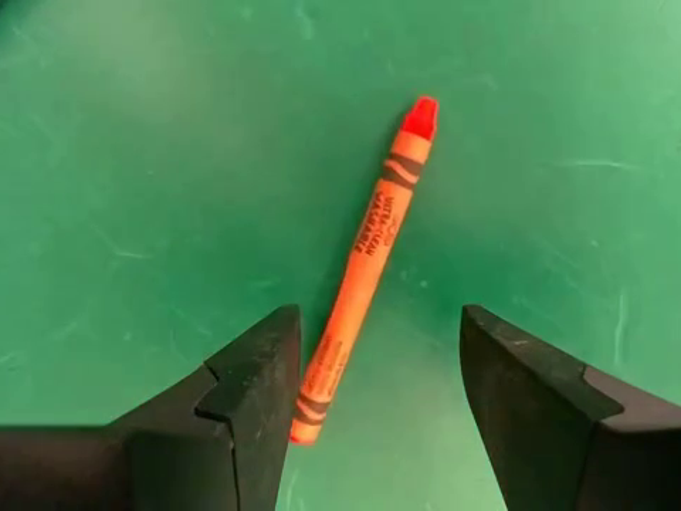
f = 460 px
Robot, how far up or down in your own frame do you need to shift to line up with the orange crayon, in m?
Answer: up: 0.014 metres
sideways offset the orange crayon vs gripper
Report lengths in m.
Answer: left: 0.005 metres
